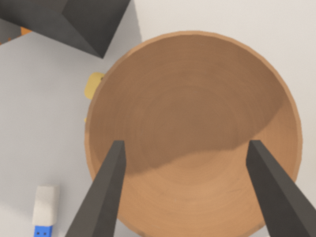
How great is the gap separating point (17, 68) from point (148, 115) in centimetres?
12.5

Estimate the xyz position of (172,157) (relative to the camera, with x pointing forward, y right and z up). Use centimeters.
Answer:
(19.9, 1.2, -3.0)

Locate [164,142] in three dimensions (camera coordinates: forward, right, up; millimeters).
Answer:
(200, 6, -19)

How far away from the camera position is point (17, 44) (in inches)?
8.69

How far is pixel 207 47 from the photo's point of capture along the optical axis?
0.173 m

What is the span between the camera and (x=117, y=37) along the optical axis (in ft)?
0.704

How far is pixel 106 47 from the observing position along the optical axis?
0.211 meters

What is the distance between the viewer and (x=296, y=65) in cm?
20.1

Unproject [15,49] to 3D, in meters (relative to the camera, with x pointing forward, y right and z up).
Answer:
(0.220, -0.128, 0.063)

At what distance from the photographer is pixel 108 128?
181 mm

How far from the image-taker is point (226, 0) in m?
0.210

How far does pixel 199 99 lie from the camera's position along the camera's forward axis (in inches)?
7.90

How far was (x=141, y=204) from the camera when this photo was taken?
175mm
